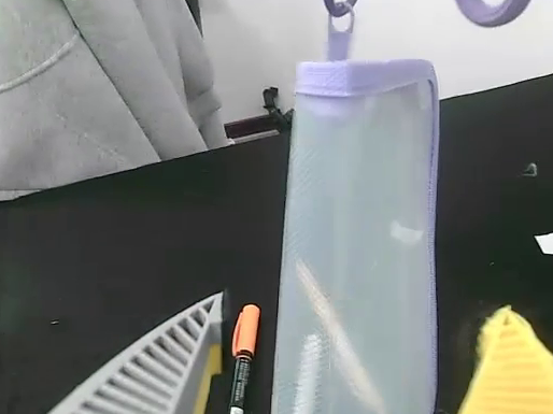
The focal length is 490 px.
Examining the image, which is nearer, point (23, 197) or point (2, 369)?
point (2, 369)

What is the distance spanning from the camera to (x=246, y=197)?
48.1cm

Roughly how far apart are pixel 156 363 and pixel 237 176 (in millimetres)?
417

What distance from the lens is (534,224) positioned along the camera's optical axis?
0.454 metres

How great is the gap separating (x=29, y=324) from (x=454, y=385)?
30.1cm

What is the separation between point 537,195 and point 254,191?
0.892 ft

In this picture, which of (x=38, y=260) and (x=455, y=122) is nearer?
(x=38, y=260)

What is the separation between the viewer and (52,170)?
0.489 metres

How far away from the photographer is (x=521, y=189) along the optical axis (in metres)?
0.492

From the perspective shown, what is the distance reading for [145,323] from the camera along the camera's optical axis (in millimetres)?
362

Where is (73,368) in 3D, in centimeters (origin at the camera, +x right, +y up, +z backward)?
(-13.8, -11.0, -33.2)

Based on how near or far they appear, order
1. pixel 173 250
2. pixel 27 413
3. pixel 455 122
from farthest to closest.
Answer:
pixel 455 122
pixel 173 250
pixel 27 413

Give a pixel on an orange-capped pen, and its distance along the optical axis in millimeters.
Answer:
(241, 363), 329 millimeters

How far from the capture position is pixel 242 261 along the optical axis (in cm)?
41.2

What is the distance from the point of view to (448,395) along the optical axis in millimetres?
320

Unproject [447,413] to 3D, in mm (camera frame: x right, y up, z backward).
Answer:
(104, -126, -310)

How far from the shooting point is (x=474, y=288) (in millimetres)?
392

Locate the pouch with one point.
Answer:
(358,261)

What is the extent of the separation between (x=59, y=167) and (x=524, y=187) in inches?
18.31
